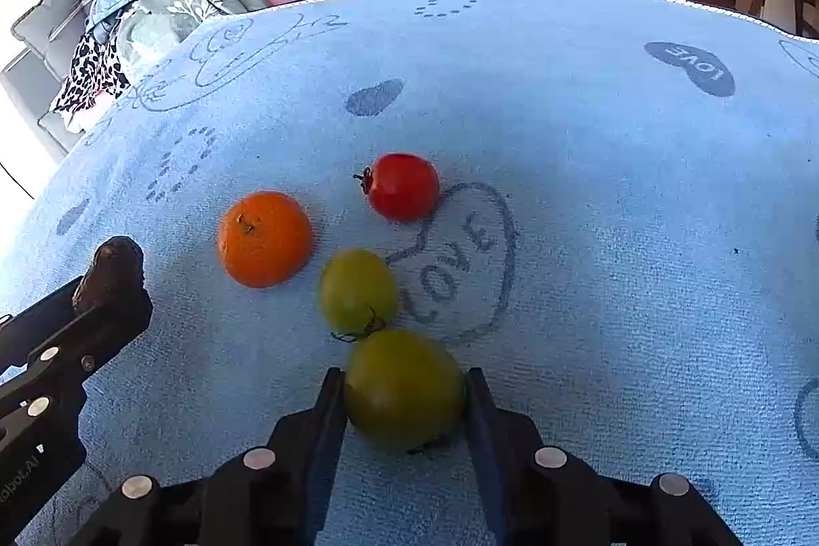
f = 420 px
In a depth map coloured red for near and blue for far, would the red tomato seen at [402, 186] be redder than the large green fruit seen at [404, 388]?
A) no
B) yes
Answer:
A
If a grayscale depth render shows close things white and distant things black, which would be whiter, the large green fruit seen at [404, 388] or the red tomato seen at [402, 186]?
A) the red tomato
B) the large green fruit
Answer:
B
